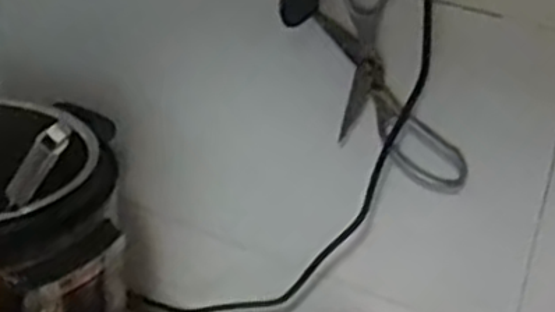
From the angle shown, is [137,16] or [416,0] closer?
[416,0]

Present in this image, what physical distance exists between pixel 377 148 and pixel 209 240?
0.233 meters

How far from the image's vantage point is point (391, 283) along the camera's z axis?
87.0 cm

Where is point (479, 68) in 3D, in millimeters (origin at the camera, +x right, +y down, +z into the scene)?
(159, -69, 736)

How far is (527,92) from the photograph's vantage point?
0.730m

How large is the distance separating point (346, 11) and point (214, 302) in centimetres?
36.6

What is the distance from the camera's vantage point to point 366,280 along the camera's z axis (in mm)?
881

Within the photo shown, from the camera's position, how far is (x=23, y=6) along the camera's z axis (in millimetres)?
947

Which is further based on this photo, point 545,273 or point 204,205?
point 204,205

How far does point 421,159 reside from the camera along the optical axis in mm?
791

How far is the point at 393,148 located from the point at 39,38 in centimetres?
38.5

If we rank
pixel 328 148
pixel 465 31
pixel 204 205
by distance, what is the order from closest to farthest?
pixel 465 31 < pixel 328 148 < pixel 204 205

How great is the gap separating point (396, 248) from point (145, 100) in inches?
11.09

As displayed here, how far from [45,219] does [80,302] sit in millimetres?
75

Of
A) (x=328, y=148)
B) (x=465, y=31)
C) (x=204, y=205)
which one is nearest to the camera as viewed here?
(x=465, y=31)

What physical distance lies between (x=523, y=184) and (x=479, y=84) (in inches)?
3.81

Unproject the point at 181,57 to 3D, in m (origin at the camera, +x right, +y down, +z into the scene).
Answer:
(-0.088, -0.090, 0.875)

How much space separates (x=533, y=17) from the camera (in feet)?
2.288

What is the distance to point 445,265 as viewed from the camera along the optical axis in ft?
2.730

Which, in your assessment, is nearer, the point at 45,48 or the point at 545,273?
the point at 545,273

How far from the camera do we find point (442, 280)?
839 millimetres

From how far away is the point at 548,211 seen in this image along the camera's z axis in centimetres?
78.2

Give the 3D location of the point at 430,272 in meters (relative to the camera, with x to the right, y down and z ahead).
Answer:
(0.138, 0.105, 0.843)
